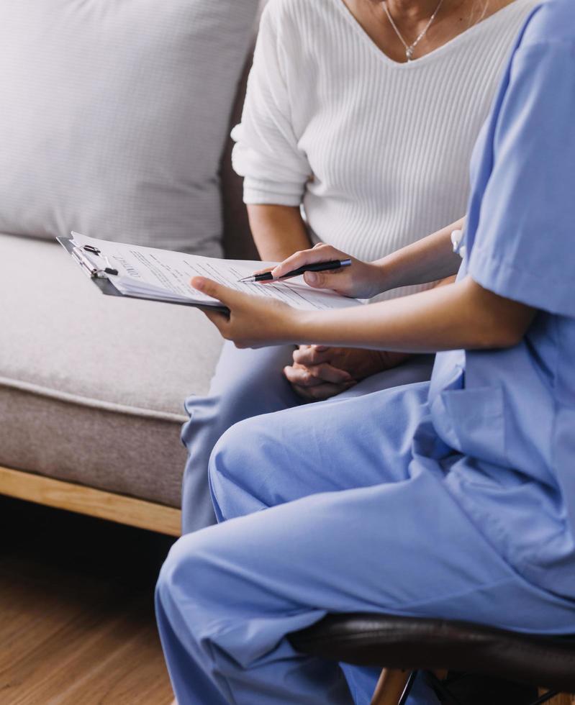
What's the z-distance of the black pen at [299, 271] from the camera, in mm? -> 1554 mm
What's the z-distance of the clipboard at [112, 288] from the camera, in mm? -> 1361 mm
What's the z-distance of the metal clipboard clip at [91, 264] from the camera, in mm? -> 1409 mm
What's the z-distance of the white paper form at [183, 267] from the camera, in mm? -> 1516 mm
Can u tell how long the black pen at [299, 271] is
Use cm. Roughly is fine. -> 14 cm
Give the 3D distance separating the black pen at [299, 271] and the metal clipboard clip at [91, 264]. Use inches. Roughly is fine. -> 11 in
